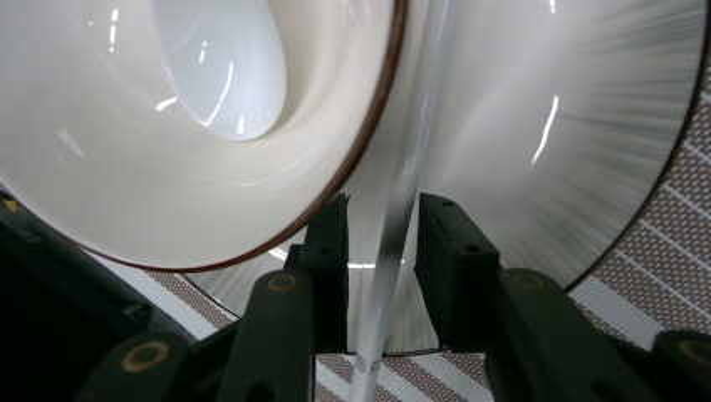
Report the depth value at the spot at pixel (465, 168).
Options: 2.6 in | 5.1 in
5.1 in
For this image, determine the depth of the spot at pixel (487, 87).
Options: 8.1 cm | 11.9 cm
11.9 cm
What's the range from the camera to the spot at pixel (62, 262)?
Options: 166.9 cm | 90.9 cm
90.9 cm
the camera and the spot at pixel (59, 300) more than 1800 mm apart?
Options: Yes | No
No
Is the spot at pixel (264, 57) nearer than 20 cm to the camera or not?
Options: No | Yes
Yes
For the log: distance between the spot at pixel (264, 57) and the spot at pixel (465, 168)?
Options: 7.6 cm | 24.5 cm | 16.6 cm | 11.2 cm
7.6 cm
